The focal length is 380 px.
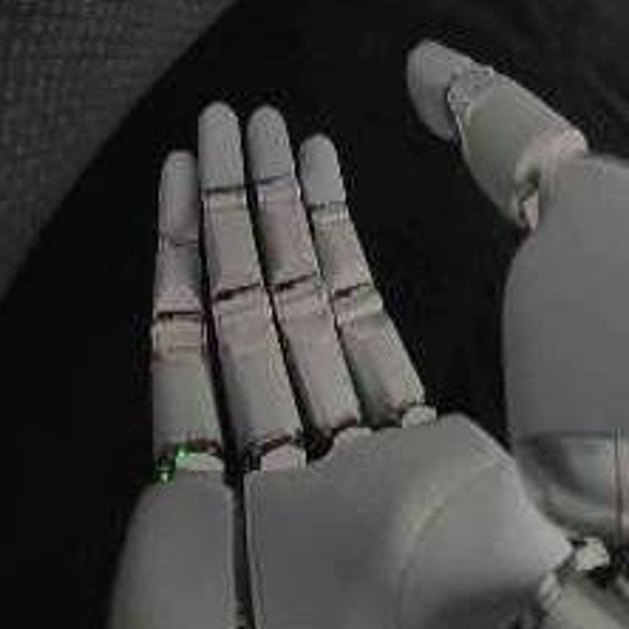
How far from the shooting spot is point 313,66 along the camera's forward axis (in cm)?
29.0

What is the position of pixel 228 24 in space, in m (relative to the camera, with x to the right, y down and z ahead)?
(-0.078, -0.172, 0.263)

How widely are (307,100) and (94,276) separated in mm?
188

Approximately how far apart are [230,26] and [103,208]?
143 millimetres

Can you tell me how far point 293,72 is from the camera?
0.28 m

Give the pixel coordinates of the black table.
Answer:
(24, 86)

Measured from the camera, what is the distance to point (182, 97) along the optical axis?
254 millimetres

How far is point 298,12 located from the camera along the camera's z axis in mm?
282

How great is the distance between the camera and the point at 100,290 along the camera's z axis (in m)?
0.24

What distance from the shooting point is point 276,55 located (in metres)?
0.28

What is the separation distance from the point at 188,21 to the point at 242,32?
5.1cm

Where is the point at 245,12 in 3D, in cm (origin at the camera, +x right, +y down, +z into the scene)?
(-6.7, -18.5, 26.8)

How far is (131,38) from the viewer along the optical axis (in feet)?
0.65

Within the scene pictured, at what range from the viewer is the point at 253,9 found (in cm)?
26.9
